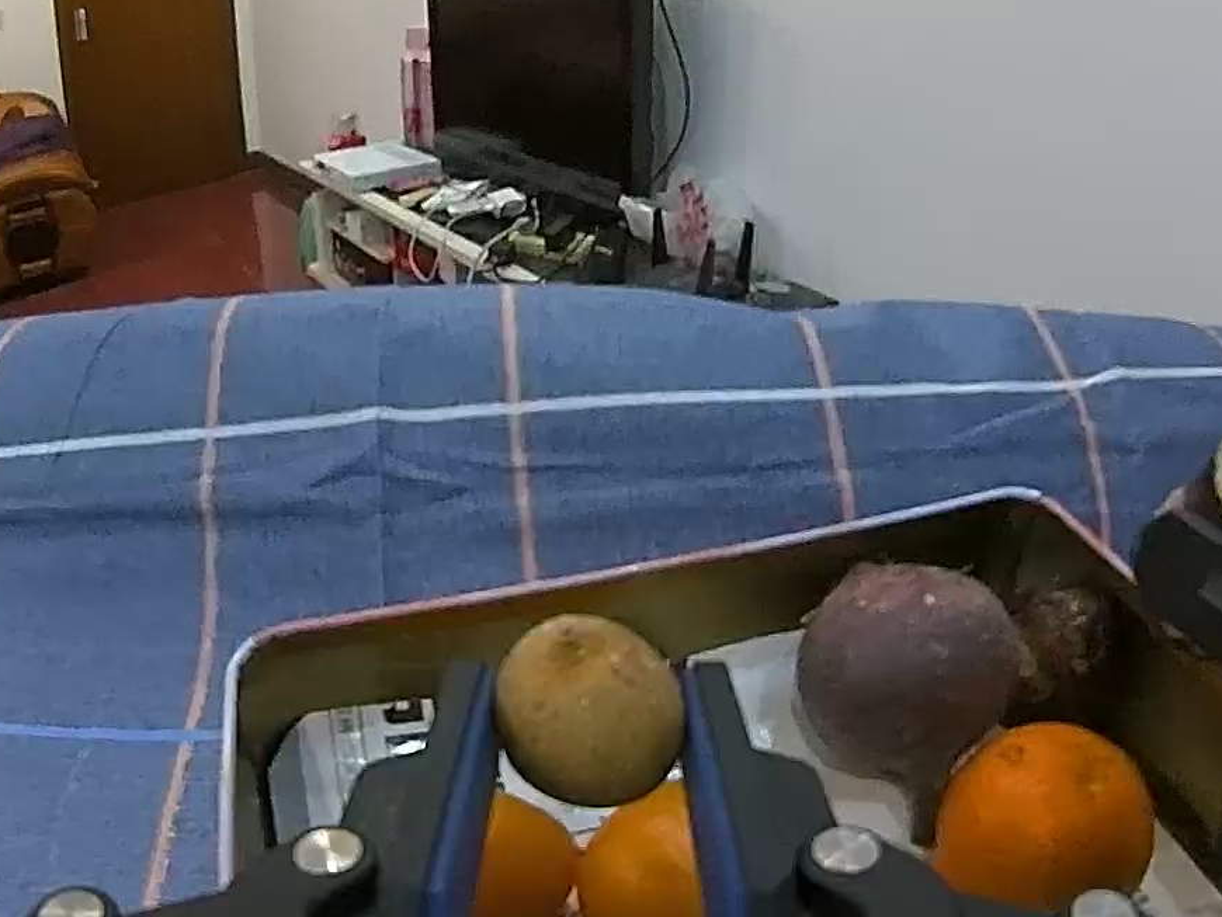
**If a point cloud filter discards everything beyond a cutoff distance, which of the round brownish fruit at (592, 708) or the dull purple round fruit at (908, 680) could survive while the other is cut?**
the round brownish fruit

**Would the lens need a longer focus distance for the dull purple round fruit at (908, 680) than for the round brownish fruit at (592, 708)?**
yes

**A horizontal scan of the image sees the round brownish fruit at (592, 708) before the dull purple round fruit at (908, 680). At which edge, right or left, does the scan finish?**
right

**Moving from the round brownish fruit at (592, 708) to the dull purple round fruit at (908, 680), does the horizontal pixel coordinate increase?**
yes

